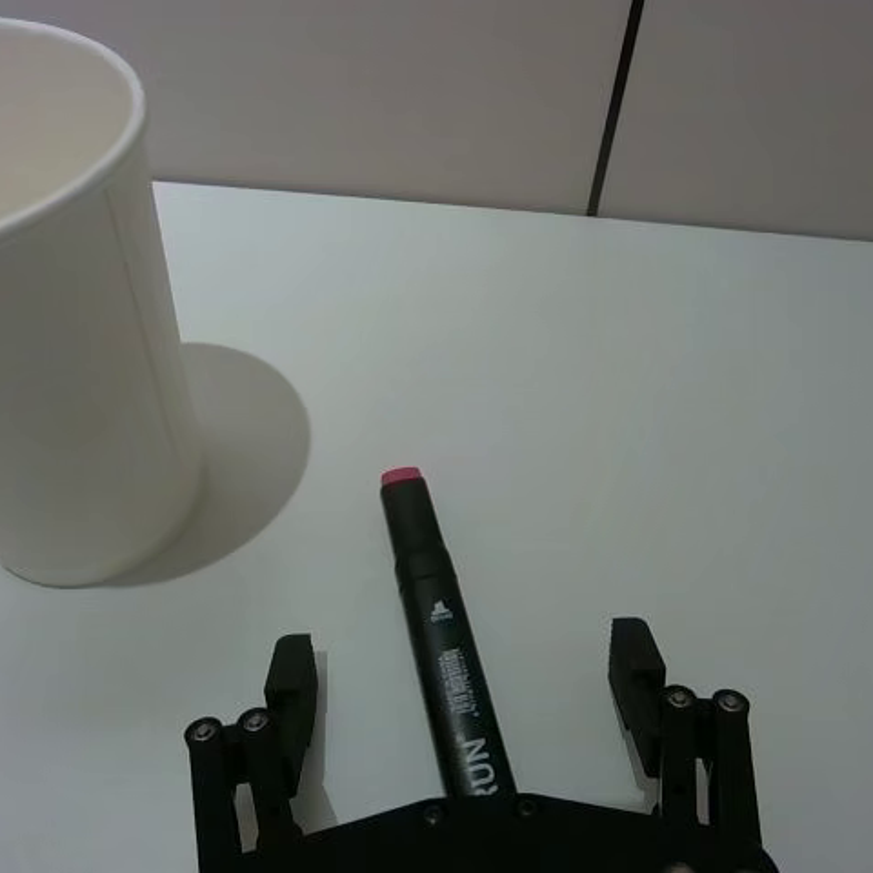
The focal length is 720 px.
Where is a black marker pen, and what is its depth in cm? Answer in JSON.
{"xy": [466, 737], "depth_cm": 16.3}
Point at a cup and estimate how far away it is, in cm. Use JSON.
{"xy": [35, 417], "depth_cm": 14.2}
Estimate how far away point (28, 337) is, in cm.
12.8
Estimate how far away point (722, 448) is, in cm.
24.5
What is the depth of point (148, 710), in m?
0.186
